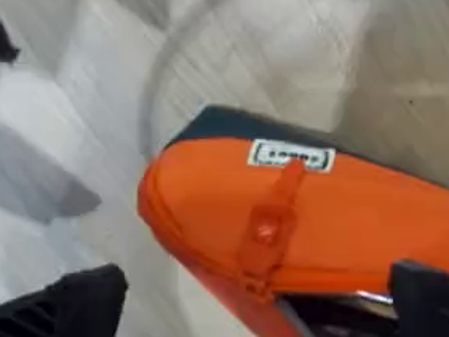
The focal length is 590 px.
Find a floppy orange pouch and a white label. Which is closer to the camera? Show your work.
Floppy orange pouch: pixel (283, 216), depth ≈ 23.1 cm
White label: pixel (272, 152), depth ≈ 26.0 cm
Depths: 23.1 < 26.0
Answer: floppy orange pouch
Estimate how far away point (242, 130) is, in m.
0.279
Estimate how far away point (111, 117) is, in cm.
31.0
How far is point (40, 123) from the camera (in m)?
0.318
